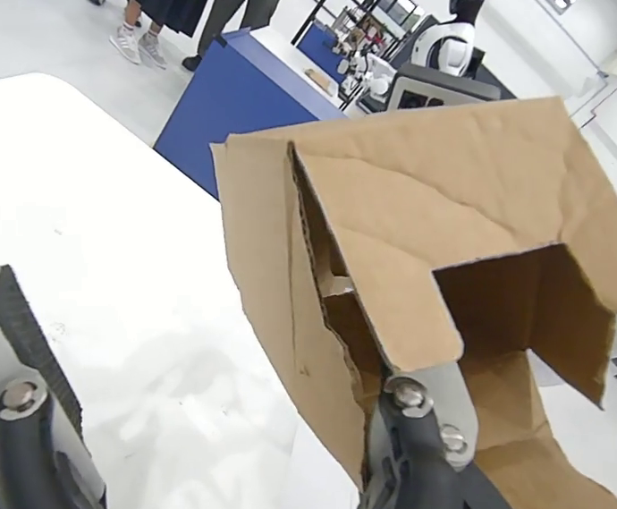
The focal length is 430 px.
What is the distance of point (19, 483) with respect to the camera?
0.057 meters

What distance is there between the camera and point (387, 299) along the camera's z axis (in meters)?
0.099

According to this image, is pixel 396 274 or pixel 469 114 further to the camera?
pixel 469 114

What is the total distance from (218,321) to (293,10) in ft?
16.239

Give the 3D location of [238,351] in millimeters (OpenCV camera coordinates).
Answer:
(-87, 121, 526)

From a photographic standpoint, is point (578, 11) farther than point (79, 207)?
Yes

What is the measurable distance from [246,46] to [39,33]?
1639 millimetres

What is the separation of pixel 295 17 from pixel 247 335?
488.6 centimetres

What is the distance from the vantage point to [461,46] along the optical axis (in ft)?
7.241

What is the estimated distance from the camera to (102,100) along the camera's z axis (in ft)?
6.695

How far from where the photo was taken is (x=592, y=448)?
356.4cm

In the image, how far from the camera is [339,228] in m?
0.104

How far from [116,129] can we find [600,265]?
28.13 inches

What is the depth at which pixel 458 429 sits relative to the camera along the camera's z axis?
0.093m

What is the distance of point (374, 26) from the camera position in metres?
4.393

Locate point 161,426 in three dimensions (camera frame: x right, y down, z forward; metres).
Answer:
(-0.138, 0.163, 0.382)

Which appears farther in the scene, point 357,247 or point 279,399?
point 279,399

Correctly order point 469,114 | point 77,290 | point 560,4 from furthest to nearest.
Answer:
point 560,4
point 77,290
point 469,114

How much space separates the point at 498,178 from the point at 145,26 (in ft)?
11.063

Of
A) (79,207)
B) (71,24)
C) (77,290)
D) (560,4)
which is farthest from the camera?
(560,4)

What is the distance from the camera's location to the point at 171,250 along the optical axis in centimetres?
56.7

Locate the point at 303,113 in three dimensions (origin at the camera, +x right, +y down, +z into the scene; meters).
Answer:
(-0.013, -0.338, 1.063)

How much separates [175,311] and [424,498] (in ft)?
1.515
